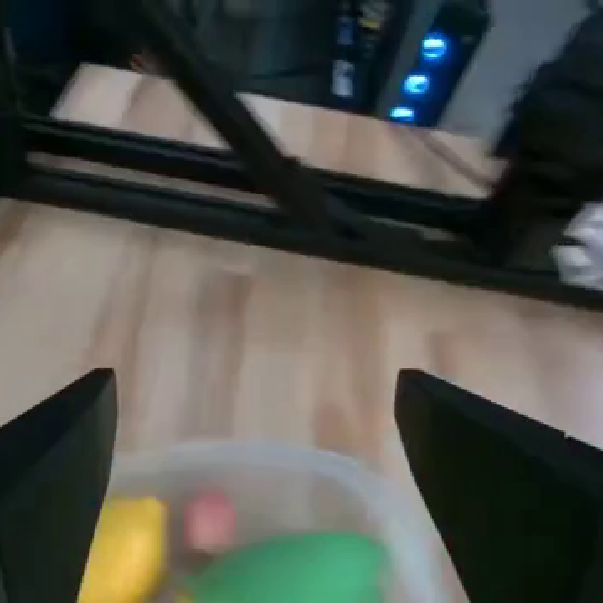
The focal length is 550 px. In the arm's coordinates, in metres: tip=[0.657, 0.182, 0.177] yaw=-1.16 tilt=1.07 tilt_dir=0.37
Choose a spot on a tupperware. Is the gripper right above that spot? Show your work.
Tupperware: pixel (240, 449)
Spot straight below the gripper: (222, 571)
Error right in the picture: about 0.007 m
Error up in the picture: about 0.049 m
Picture right, in the arm's axes = (cos(yaw), sin(yaw)) = (cos(-1.16), sin(-1.16)) = (0.399, -0.917)
Picture up, in the arm's axes = (-sin(yaw), cos(yaw)) = (0.917, 0.399)
Move = error right * picture right + error up * picture up = 0.007 * (0.399, -0.917) + 0.049 * (0.917, 0.399) = (0.048, 0.013) m
Goal = tip + move = (0.657, 0.182) + (0.048, 0.013) = (0.705, 0.195) m
Distance to move = sqrt(0.048^2 + 0.013^2) = 0.050 m
Lined up (within 0.02 m)? 0.050 >= 0.02, so no
